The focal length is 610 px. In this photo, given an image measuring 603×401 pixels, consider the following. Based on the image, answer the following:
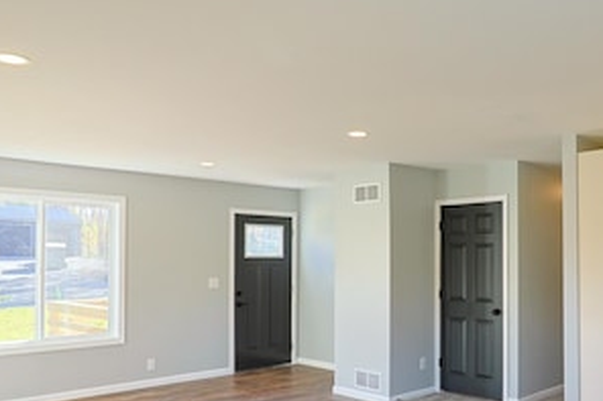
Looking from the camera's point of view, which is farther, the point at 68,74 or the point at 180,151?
the point at 180,151

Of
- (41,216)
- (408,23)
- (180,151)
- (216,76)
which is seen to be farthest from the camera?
(41,216)

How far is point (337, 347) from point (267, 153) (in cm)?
237

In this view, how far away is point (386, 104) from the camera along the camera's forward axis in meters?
3.87

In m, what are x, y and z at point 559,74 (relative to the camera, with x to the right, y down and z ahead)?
(1.35, -0.66, 3.09)

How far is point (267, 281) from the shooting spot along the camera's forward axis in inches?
332

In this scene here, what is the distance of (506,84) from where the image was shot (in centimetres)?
332

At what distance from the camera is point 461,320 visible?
6.32 metres

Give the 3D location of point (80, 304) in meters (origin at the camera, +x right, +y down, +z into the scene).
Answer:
(-2.34, 1.16, 7.07)

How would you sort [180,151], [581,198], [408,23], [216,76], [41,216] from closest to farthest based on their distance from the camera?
[408,23]
[216,76]
[581,198]
[180,151]
[41,216]

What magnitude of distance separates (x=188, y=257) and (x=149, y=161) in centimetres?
160

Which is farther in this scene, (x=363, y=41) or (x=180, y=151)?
(x=180, y=151)

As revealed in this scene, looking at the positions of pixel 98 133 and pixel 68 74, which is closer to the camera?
pixel 68 74

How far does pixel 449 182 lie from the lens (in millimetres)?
6618

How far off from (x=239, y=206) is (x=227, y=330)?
1.61 metres

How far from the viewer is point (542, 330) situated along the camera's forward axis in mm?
5968

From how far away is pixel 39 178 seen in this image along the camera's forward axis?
687 centimetres

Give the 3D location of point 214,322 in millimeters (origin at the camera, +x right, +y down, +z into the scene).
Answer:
(-1046, 1556, 7872)

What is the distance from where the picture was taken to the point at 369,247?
6459 millimetres

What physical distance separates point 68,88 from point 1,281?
3.55 metres

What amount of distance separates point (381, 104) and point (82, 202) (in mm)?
4350

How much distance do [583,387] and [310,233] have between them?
4855 mm

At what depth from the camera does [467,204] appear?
6.37 metres
